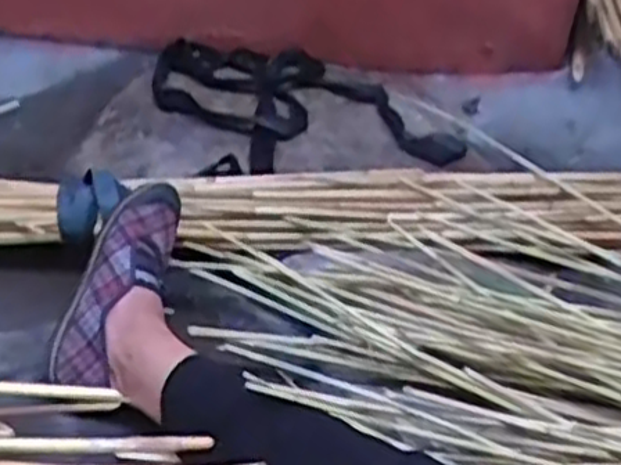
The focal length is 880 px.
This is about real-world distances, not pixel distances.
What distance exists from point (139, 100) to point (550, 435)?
0.807 m

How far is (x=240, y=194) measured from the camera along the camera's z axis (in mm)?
1048

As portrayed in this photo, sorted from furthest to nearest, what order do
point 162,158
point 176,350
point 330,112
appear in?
point 330,112 > point 162,158 > point 176,350

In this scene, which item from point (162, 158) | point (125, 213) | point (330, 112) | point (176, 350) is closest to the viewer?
point (176, 350)

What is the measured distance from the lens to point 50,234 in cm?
103.4

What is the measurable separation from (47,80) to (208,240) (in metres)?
0.514

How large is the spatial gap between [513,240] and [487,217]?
0.038 m

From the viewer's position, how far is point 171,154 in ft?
3.986

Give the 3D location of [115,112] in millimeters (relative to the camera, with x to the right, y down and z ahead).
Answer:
(-288, -177, 1316)

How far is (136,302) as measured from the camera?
2.890ft

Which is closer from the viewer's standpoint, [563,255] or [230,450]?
[230,450]

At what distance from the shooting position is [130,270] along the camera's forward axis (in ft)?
2.972

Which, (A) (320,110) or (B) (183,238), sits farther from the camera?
(A) (320,110)

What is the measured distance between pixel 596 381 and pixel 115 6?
1.024 m

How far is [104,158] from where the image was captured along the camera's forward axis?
117.2 centimetres

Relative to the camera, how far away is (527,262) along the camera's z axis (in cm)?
94.5

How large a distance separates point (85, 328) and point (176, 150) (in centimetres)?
41.9

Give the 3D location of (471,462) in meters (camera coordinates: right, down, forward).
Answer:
(0.142, 0.203, 0.772)

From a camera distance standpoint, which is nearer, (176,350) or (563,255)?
(176,350)

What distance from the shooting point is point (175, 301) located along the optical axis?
3.505ft

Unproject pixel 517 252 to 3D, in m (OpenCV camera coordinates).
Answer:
(0.225, 0.022, 0.951)

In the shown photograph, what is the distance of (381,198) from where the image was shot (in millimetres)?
1010

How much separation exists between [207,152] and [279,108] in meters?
0.153
